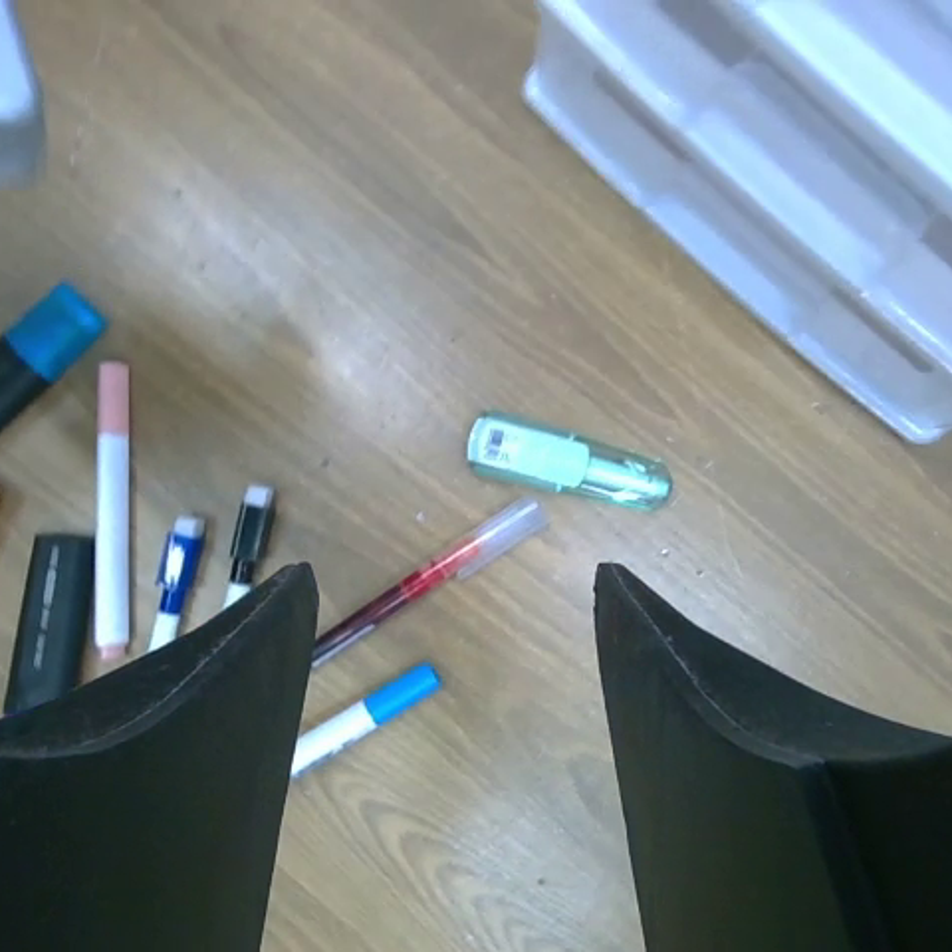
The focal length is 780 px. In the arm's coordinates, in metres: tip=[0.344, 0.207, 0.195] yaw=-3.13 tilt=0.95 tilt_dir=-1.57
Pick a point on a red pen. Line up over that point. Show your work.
Red pen: pixel (429, 580)
Spot straight below the gripper: (465, 562)
Offset right in the image ≈ -0.015 m
Offset up in the image ≈ -0.007 m
Image right, in the arm's axes = (cos(yaw), sin(yaw)) = (cos(-3.13), sin(-3.13)) = (-1.000, -0.012)
Image up, in the arm's axes = (-sin(yaw), cos(yaw)) = (0.012, -1.000)
Move = offset right × image right + offset up × image up = -0.015 × (-1.000, -0.012) + (-0.007) × (0.012, -1.000) = (0.015, 0.007) m
New position = tip + move = (0.344, 0.207) + (0.015, 0.007) = (0.359, 0.214) m
Length of the move = √(0.015² + 0.007²) = 0.017 m
Lined up to begin with (within 0.02 m)? 0.017 < 0.02, so yes
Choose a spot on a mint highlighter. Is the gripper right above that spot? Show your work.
Mint highlighter: pixel (568, 461)
Spot straight below the gripper: (465, 562)
Offset right in the image ≈ 0.042 m
Offset up in the image ≈ 0.042 m
Image right, in the arm's axes = (cos(yaw), sin(yaw)) = (cos(-3.13), sin(-3.13)) = (-1.000, -0.012)
Image up, in the arm's axes = (-sin(yaw), cos(yaw)) = (0.012, -1.000)
Move = offset right × image right + offset up × image up = 0.042 × (-1.000, -0.012) + 0.042 × (0.012, -1.000) = (-0.041, -0.043) m
New position = tip + move = (0.344, 0.207) + (-0.041, -0.043) = (0.303, 0.164) m
Length of the move = √((-0.041)² + (-0.043)²) = 0.059 m
Lined up (within 0.02 m)? 0.059 ≥ 0.02, so no
